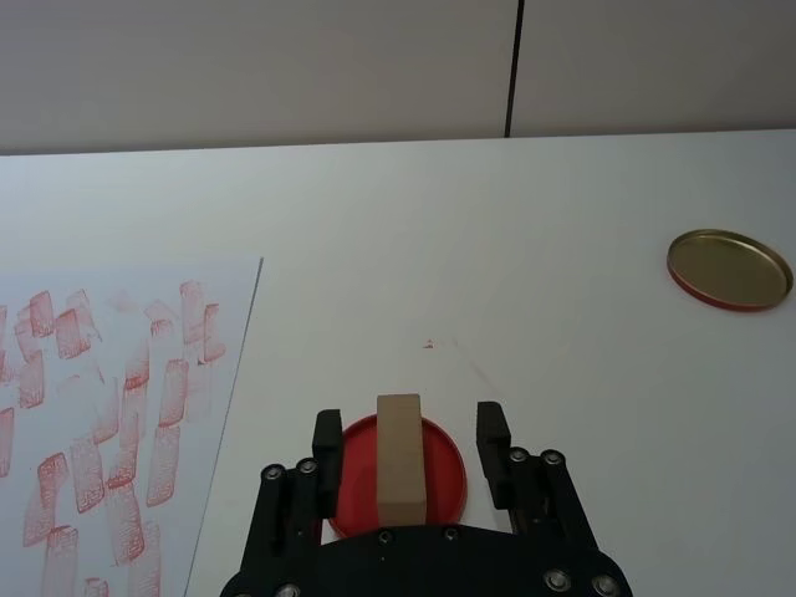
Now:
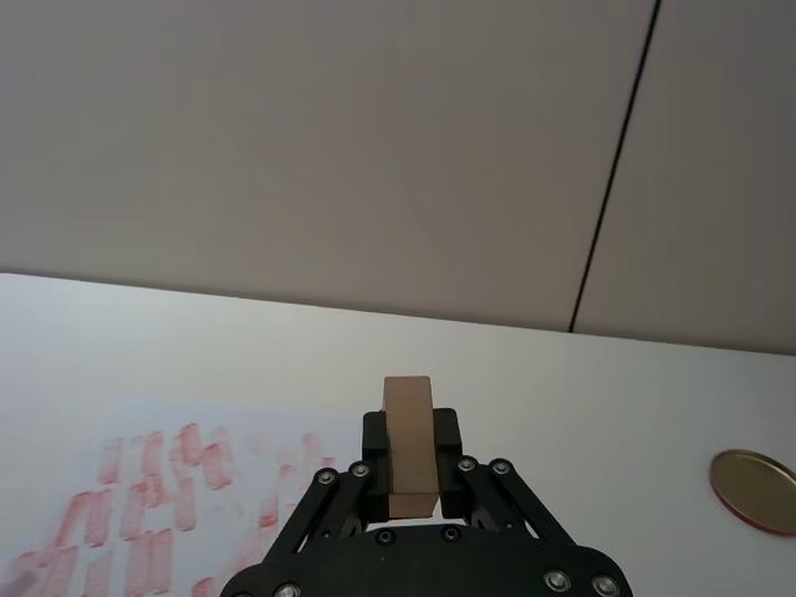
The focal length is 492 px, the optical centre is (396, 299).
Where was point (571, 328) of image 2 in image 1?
[507, 133]
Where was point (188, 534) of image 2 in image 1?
[35, 409]
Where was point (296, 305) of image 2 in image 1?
[175, 150]
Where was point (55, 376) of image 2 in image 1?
out of view
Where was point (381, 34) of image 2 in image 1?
out of view
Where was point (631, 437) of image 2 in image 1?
[576, 235]
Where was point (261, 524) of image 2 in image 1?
[128, 386]
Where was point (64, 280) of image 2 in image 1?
out of view
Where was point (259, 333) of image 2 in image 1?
[128, 185]
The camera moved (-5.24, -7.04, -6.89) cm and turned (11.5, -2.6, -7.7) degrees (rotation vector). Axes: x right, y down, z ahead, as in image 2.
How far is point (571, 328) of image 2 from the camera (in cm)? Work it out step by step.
Match in image 1: (507, 133)
Lens distortion: small
Corrected for the turn = (507, 133) rotated by (-11.5, 2.6, 7.7) degrees = (540, 253)
Parallax in y = 253 - 328 = -75 px
Pixels from centre = 253 - 299 = -46 px
Depth = (focal length * move down - pixels from centre * move ahead) / parallax = (492 * (-7.04) - (-46) * (-6.89)) / (-75) = (-3463.68 - 316.94) / (-75) = -3780.62 / (-75) = 50.4 cm
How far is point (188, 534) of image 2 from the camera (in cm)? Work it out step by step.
Match in image 1: (35, 409)
Lens distortion: small
Corrected for the turn = (35, 409) rotated by (-11.5, 2.6, 7.7) degrees = (31, 462)
Parallax in x = 31 - 188 = -157 px
Pixels from centre = 31 - 396 = -365 px
Depth = (focal length * move right - pixels from centre * move ahead) / parallax = (492 * (-5.24) - (-365) * (-6.89)) / (-157) = (-2578.08 - 2514.85) / (-157) = -5092.93 / (-157) = 32.4 cm
